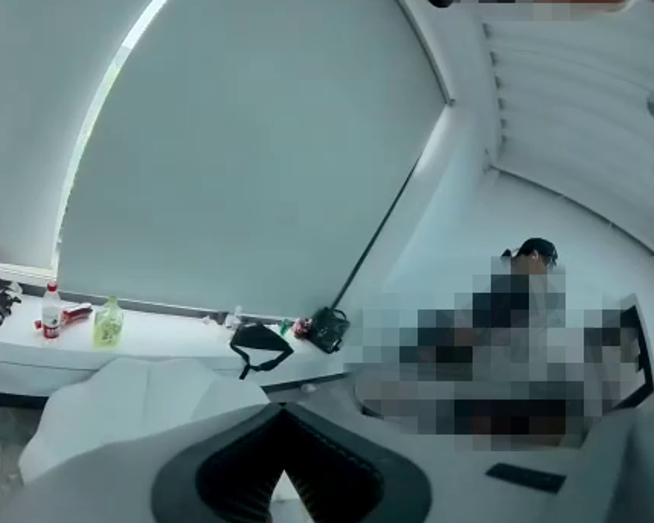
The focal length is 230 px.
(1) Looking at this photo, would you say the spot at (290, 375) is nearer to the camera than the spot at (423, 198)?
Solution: yes
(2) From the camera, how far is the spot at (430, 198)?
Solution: 1.63 meters
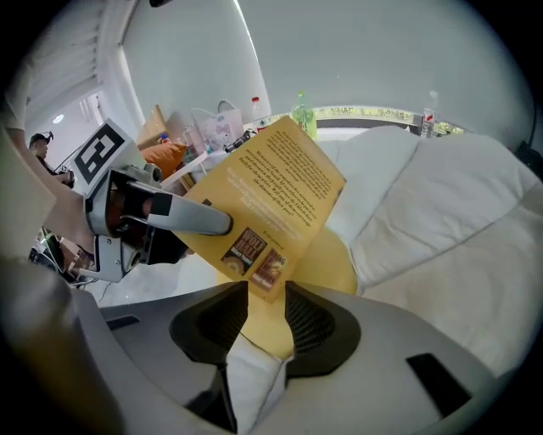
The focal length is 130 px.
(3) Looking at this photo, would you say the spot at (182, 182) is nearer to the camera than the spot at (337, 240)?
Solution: no
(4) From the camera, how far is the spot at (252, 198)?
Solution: 0.15 meters
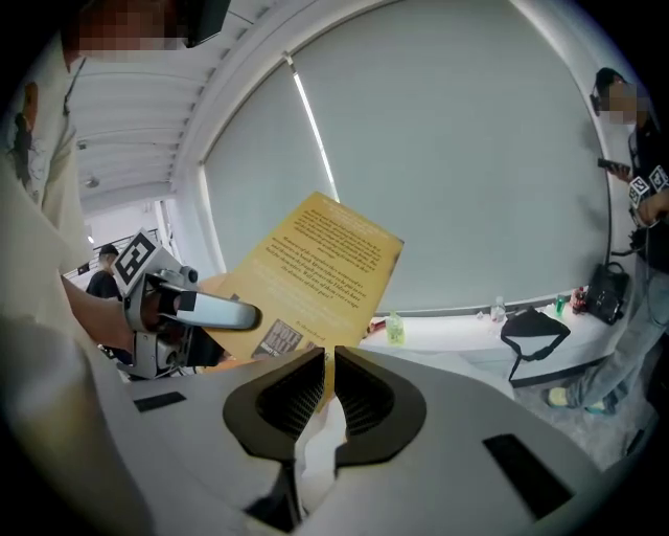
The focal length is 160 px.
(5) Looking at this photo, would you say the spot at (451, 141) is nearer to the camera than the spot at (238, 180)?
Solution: yes
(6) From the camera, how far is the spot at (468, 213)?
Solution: 0.59 meters
